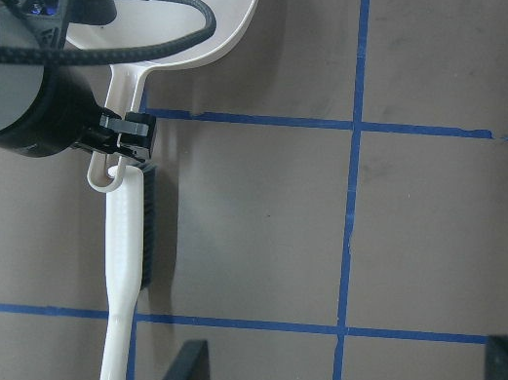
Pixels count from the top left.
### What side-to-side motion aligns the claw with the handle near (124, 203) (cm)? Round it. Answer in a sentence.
I need to move sideways to line up with the handle near (124, 203), and the move is 21 cm to the left.

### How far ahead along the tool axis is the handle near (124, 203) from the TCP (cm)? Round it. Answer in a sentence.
In the gripper's forward direction, the gap from the tips to the handle near (124, 203) measures 31 cm.

